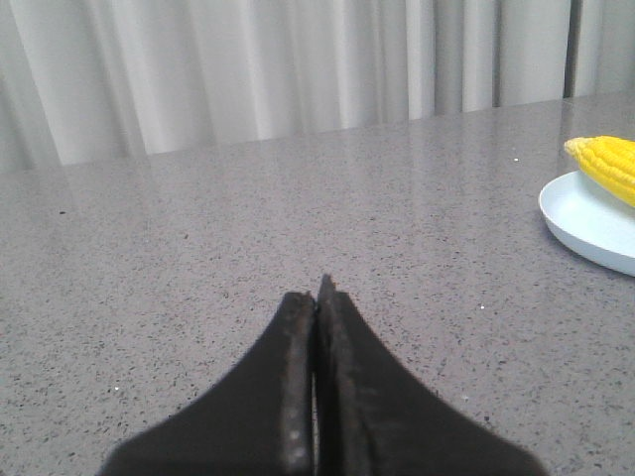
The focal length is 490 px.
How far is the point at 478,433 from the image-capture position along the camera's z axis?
6.4 centimetres

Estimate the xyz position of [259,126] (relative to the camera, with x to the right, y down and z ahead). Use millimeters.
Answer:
(-89, -135, 735)

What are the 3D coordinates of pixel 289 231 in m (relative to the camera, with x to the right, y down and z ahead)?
(-0.026, 0.014, 0.441)

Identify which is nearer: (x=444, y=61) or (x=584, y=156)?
(x=584, y=156)

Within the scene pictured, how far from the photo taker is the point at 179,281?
383 mm

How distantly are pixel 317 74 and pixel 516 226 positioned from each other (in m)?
0.429

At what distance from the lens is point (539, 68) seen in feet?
2.469

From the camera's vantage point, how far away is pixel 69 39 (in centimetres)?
67.7

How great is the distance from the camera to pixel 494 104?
0.791 metres

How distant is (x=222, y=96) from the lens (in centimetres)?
72.8

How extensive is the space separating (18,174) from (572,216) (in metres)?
0.730

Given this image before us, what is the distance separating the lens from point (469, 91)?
2.492ft

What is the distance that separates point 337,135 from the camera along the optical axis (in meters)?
0.717

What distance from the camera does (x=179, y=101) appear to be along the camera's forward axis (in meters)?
0.718

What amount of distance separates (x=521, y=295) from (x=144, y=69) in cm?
58.2

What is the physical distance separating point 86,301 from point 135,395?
128mm

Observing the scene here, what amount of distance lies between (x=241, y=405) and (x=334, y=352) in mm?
26

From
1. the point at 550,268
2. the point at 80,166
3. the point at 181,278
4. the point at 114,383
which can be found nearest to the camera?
the point at 114,383

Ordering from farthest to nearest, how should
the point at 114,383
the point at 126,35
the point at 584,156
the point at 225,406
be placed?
the point at 126,35, the point at 584,156, the point at 114,383, the point at 225,406

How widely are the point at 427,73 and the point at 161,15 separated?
15.30 inches

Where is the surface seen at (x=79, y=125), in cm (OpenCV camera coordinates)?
(-34.9, -13.3, 71.8)

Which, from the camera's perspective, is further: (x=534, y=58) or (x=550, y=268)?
(x=534, y=58)

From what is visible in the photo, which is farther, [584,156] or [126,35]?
[126,35]
